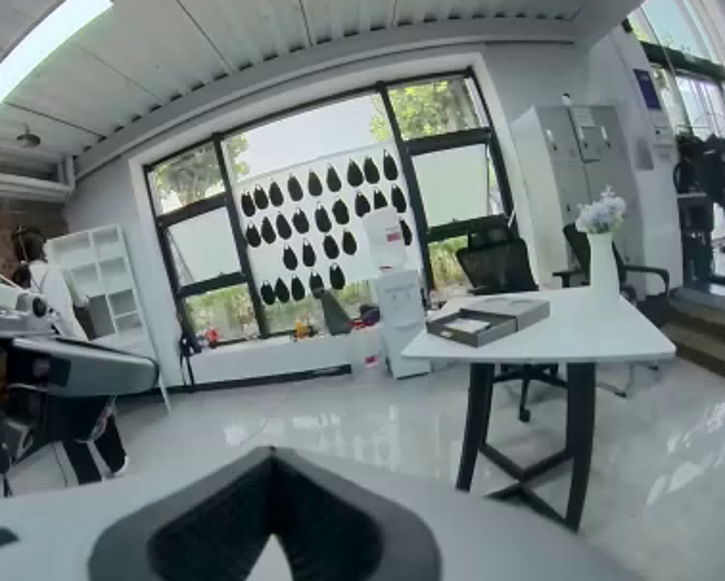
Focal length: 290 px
between the spot at (x=85, y=71) and the spot at (x=497, y=169) which is further from camera
Answer:
the spot at (x=497, y=169)
Is the spot at (x=407, y=386) or the spot at (x=382, y=420) the nearer one?
Answer:
the spot at (x=382, y=420)
Am I right that the spot at (x=150, y=441) is closer to the camera than the spot at (x=537, y=242), or not? True or false?
Answer:
true
Estimate depth: the spot at (x=534, y=200).
Answer:
7.8 ft
